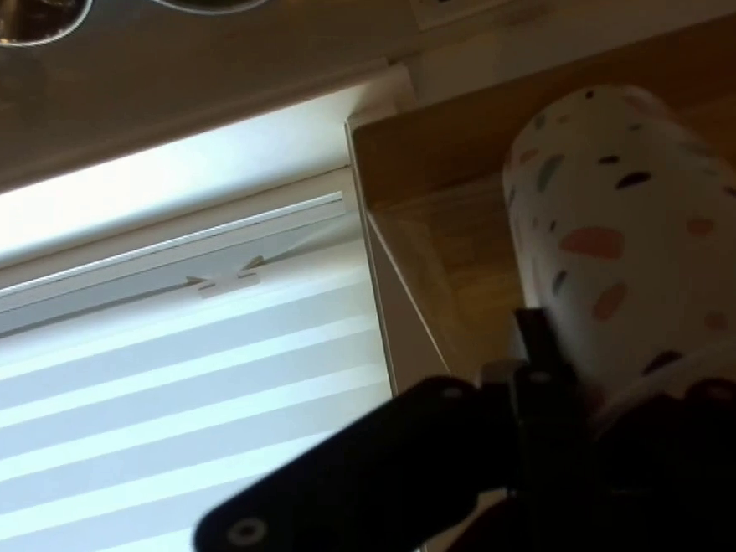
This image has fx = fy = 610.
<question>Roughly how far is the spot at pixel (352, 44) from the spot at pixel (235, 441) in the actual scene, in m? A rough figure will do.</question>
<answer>0.45 meters.</answer>
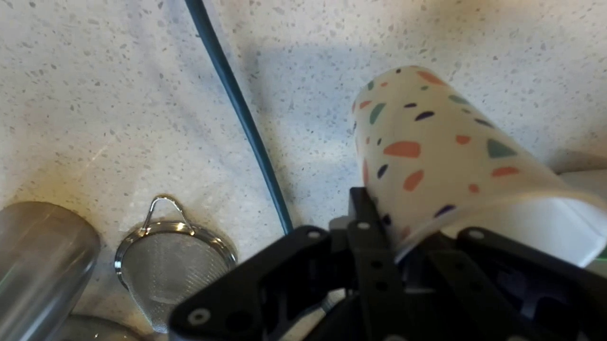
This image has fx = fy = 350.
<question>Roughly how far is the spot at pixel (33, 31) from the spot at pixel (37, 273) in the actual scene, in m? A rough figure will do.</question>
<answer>0.15 meters.</answer>
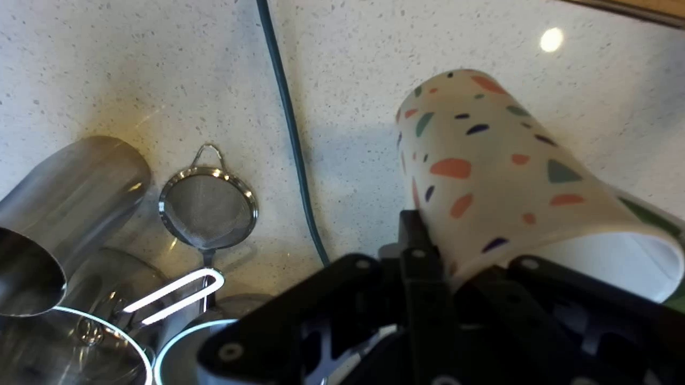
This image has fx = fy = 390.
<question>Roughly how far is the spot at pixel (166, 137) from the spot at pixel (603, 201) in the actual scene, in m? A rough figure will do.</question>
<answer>0.37 meters.</answer>
